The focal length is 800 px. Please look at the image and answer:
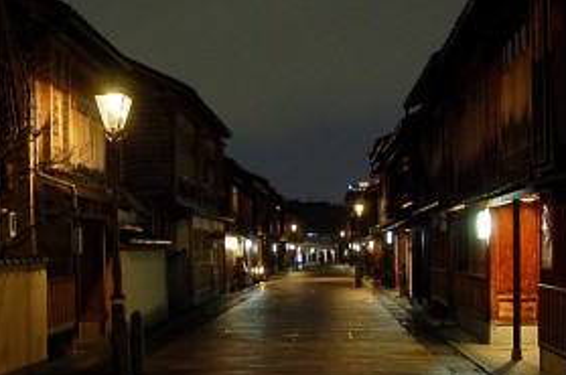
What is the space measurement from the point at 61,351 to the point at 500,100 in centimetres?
1244

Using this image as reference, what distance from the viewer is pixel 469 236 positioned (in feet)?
80.7

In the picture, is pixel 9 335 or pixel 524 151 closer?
pixel 9 335

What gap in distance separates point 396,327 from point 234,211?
1199 inches

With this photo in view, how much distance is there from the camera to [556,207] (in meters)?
14.6

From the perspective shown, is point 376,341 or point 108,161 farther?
point 108,161

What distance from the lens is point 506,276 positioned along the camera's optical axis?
2079 centimetres

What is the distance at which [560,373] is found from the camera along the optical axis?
45.7ft

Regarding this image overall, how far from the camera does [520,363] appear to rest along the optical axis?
17.1 m

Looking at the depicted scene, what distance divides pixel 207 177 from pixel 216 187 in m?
2.51

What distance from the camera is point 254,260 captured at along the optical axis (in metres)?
68.7

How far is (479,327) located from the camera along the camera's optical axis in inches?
863

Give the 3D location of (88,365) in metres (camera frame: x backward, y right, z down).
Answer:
(-17.17, -4.29, 3.92)

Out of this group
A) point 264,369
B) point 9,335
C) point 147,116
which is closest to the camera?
point 9,335

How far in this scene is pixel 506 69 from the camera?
2019cm

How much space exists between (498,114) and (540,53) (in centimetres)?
534

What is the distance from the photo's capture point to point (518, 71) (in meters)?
18.9

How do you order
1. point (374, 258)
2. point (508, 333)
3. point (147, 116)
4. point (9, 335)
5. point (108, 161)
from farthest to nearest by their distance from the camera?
point (374, 258), point (147, 116), point (108, 161), point (508, 333), point (9, 335)

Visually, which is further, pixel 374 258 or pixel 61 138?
pixel 374 258

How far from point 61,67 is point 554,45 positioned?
13.3 metres

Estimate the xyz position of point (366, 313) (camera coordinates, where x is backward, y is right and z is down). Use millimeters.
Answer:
(-31569, 3285, 4983)

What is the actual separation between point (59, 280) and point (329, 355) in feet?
21.8

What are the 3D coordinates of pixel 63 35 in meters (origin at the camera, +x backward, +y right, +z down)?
(-21.98, -5.95, -4.10)
